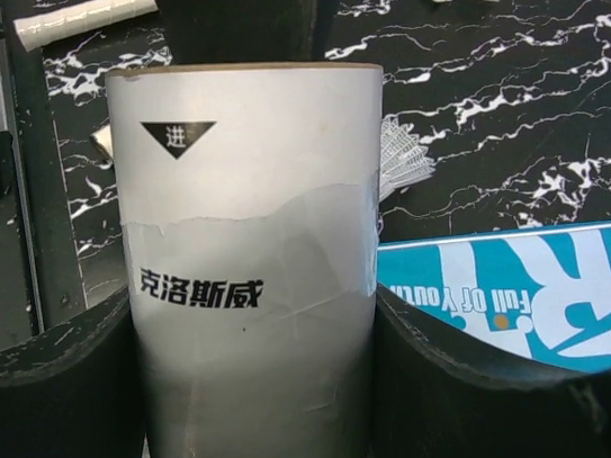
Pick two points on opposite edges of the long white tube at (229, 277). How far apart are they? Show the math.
Real size ≈ 5.3 cm
Edges: (128, 277), (375, 277)
Size in the image = 375 - 128 = 247 px
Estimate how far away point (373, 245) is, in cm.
9.5
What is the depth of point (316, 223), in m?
0.079
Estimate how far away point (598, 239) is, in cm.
36.6
